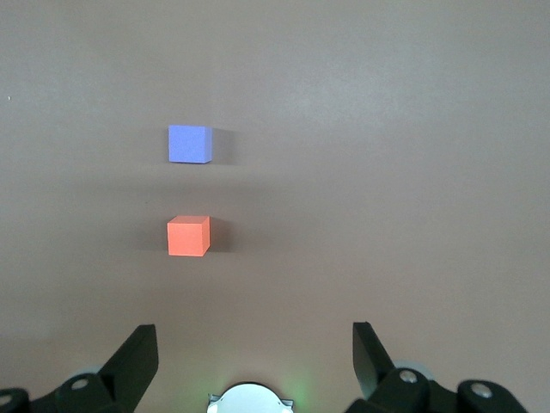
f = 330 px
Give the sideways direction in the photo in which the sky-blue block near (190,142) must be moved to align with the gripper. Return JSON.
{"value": "right"}
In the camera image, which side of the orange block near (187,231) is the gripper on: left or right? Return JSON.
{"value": "right"}
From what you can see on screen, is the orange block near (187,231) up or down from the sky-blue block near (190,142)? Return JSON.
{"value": "down"}
